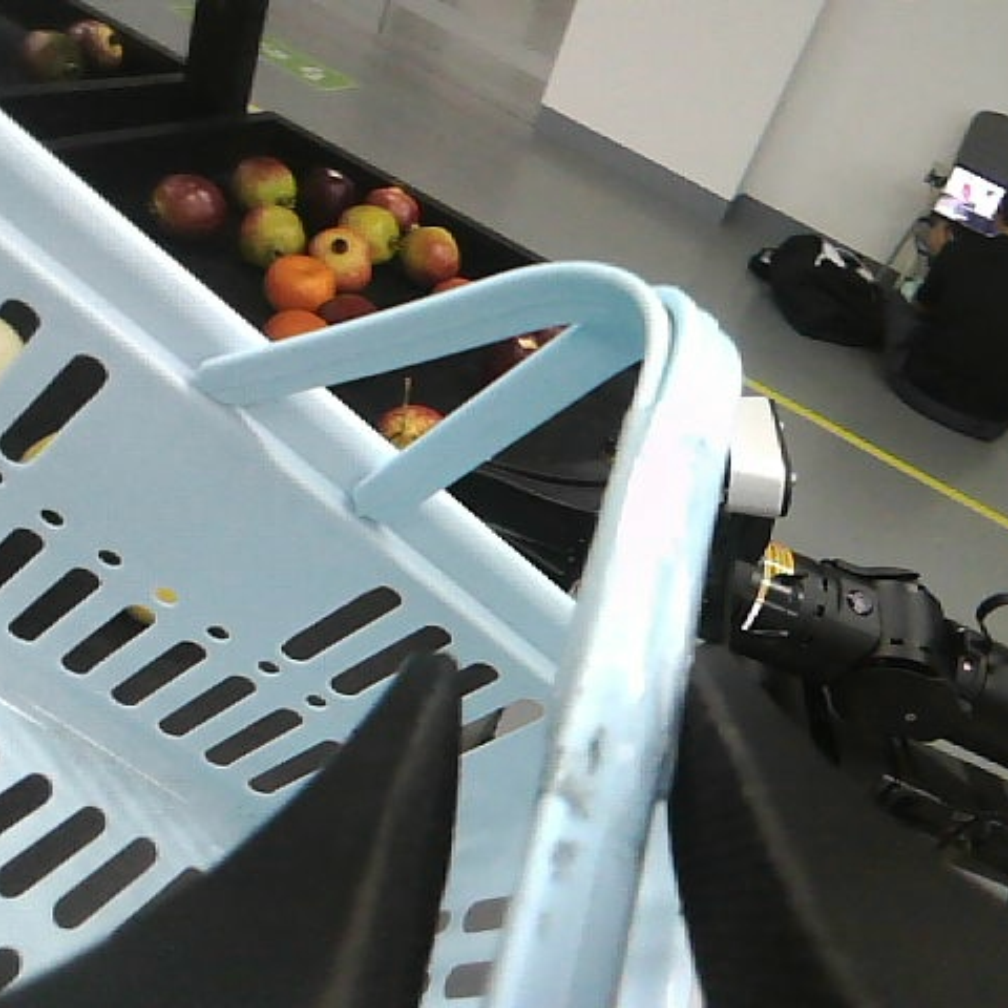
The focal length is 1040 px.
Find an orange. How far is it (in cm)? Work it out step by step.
Position in the image: (297, 282)
Opposite edges: (265, 283), (334, 283)
Apparent span = 334 - 265 = 69 px
Actual span ≈ 7.1 cm
Depth = focal length * actual span / apparent span = 1040 * 7.1 / 69 = 107.0 cm
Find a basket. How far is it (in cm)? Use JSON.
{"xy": [185, 568], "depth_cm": 25.5}
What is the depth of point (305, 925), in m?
0.066
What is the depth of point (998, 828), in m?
0.520
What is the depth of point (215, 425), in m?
0.224
